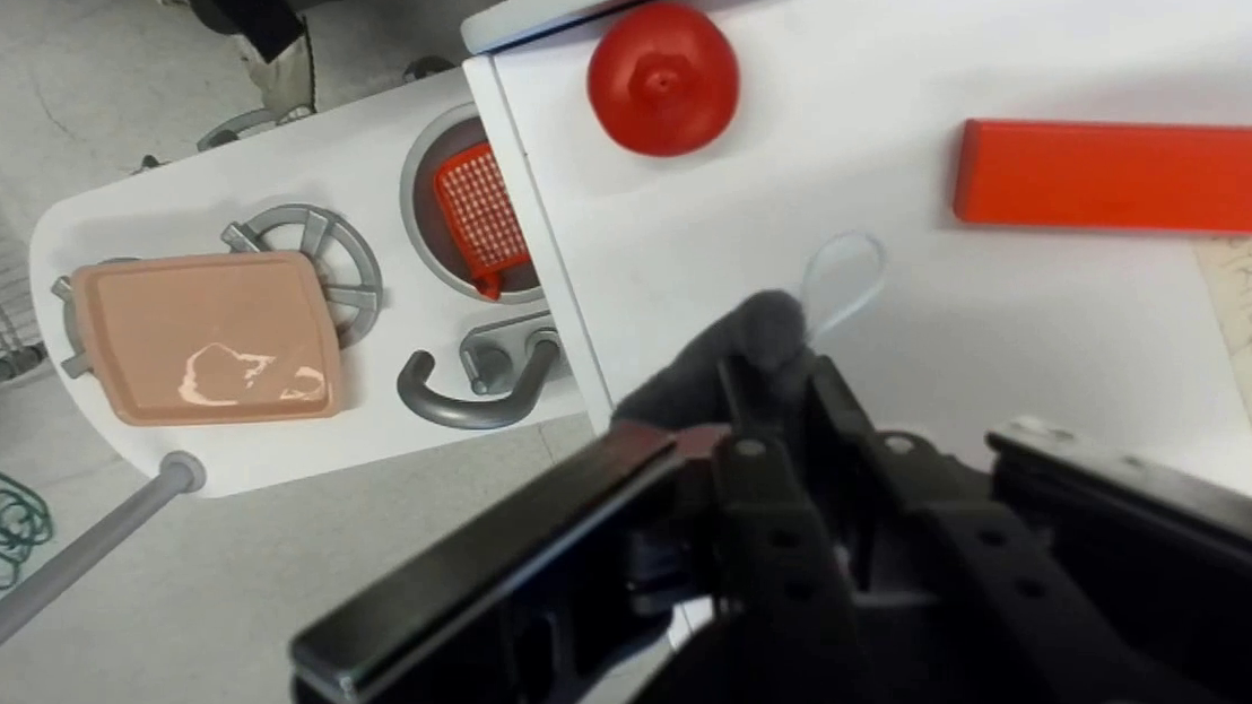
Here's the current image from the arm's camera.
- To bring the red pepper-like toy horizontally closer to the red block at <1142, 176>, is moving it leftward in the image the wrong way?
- Yes
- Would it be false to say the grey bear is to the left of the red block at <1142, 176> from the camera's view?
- No
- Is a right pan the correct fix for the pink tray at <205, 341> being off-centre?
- No
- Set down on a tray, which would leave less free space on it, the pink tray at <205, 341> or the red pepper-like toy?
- The pink tray
